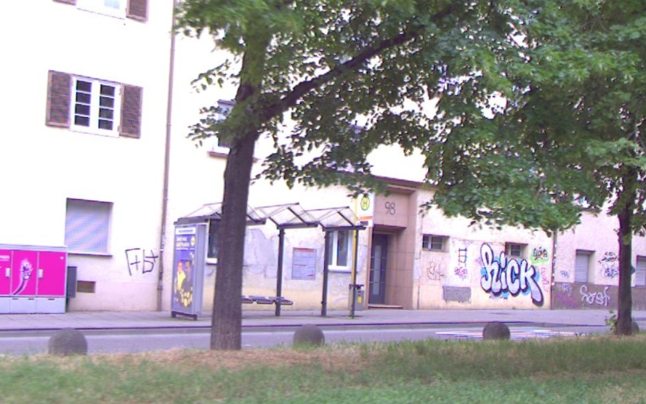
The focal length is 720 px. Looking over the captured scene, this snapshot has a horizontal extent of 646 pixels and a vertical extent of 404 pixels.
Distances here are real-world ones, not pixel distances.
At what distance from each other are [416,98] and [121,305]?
448 inches

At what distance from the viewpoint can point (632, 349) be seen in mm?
10054

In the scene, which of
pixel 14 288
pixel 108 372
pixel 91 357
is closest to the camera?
pixel 108 372

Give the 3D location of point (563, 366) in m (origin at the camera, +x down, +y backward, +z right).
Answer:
(1.70, -7.75, 2.55)

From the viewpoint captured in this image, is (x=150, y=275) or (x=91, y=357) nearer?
(x=91, y=357)

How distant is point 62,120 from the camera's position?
17.6 metres

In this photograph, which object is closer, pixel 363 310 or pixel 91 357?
pixel 91 357

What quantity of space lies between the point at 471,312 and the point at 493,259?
3.80 m

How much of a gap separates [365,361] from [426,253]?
17.4 m

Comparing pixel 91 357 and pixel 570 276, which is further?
pixel 570 276

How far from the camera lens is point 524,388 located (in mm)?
6317

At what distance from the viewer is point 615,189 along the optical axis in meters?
12.6

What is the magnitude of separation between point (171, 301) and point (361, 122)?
10442 mm

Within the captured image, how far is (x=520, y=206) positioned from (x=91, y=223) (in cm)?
1395

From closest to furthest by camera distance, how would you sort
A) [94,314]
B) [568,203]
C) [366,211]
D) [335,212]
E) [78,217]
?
[568,203] → [94,314] → [78,217] → [366,211] → [335,212]

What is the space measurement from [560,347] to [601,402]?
384 centimetres

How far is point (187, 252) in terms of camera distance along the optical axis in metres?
16.4

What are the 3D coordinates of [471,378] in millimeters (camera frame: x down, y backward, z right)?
(1496, -6326, 1301)

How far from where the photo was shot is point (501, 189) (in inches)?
264

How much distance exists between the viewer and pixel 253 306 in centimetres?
2025

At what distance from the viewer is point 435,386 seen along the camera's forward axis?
20.1ft

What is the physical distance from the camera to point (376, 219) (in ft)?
77.6

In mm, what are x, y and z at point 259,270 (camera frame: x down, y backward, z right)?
(1928, -20706, -1859)
